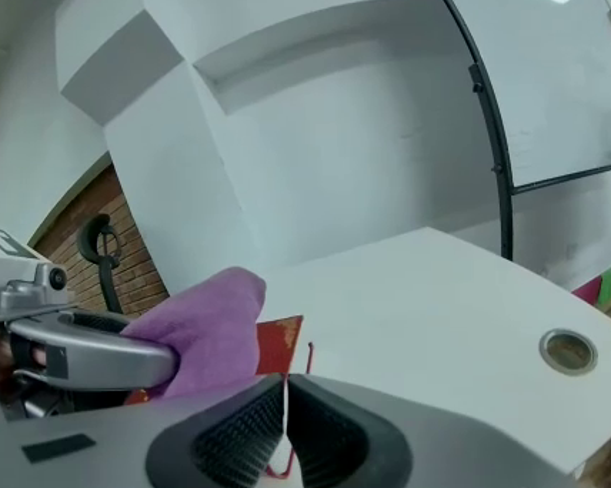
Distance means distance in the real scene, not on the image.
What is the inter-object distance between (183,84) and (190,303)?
713 mm

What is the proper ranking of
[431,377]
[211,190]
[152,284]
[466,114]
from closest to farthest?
[431,377], [211,190], [466,114], [152,284]

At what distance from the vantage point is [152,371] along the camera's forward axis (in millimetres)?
92

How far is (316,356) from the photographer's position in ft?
0.867

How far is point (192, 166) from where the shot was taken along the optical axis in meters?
0.581

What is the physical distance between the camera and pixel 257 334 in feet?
0.817

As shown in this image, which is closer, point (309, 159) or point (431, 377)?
point (431, 377)

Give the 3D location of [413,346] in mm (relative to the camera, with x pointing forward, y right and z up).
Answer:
(227, 130, -119)

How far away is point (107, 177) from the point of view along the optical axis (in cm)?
77.8

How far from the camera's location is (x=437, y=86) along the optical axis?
0.637 metres

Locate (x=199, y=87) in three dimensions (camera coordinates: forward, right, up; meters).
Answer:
(0.542, -0.312, 0.485)

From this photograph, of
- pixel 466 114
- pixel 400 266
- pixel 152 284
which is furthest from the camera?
pixel 152 284

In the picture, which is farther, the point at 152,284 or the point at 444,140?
the point at 152,284

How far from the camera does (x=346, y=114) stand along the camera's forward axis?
2.260 ft

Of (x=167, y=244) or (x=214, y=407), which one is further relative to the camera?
(x=167, y=244)

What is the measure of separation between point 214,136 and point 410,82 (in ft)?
2.253

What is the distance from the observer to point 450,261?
37.9 cm

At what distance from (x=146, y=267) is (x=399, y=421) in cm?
116.1

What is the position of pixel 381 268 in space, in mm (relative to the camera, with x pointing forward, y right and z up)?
(447, 164, -52)

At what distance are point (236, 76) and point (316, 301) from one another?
0.814m

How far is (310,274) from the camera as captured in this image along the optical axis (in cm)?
54.1

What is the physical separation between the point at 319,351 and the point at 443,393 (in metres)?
0.162

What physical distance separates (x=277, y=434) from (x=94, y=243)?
2.661 feet
